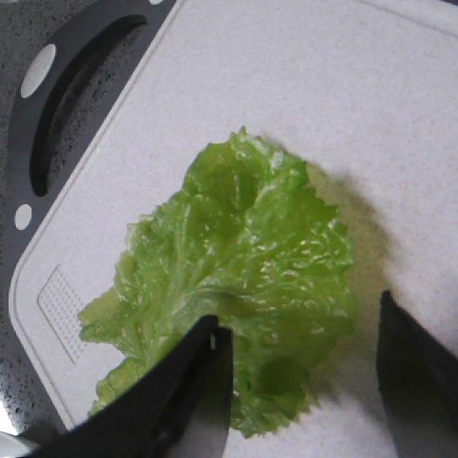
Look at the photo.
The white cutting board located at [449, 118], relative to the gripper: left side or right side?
Right.
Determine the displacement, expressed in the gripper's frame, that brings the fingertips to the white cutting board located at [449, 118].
Right: 4.9cm, up: 4.6cm and forward: 6.3cm.
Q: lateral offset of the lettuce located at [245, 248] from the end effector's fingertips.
Left: 2.0cm.
